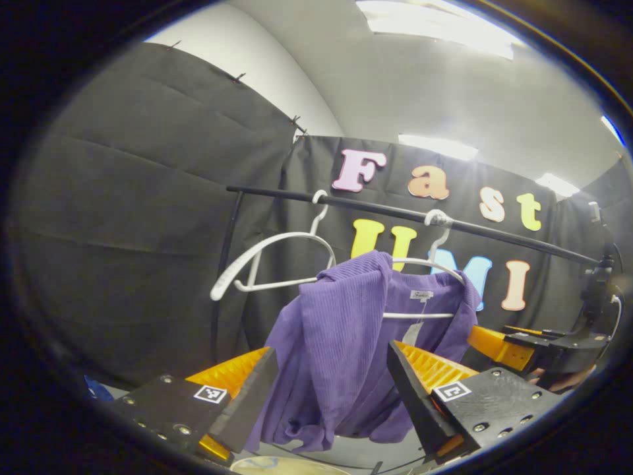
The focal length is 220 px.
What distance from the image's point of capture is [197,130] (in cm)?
80.4

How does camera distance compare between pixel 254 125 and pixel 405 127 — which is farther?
pixel 405 127

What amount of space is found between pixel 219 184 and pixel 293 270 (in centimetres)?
68.2

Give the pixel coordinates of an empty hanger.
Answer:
(273, 260)

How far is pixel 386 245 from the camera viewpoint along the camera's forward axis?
105.9cm

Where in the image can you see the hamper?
[281, 465]

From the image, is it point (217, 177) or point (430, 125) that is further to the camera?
point (430, 125)

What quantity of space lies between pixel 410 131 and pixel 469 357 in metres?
3.615

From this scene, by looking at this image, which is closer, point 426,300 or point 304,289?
point 304,289

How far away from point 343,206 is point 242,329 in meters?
1.210

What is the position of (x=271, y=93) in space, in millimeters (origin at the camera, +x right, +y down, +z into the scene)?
(-426, -1500, 1466)

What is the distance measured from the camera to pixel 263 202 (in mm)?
1292

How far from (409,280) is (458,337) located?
187 mm

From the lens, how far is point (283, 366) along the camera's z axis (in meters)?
0.222

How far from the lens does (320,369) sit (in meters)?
0.214

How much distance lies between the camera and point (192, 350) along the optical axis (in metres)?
0.865

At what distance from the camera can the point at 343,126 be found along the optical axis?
11.339 feet

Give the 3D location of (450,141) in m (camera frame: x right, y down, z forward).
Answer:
(2.219, -1.860, 2.663)

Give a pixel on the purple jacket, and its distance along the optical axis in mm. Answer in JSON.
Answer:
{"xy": [339, 349], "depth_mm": 227}

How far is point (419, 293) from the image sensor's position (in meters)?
0.340
